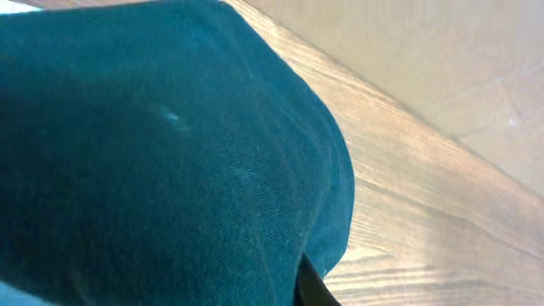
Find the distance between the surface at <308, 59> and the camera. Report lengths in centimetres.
38.5 cm

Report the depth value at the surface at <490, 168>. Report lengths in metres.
0.616 m

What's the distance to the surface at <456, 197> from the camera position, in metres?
0.512 m

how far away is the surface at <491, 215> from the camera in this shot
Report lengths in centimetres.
57.2 cm

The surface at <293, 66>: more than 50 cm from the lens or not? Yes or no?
no

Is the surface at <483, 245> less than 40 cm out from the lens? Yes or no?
no

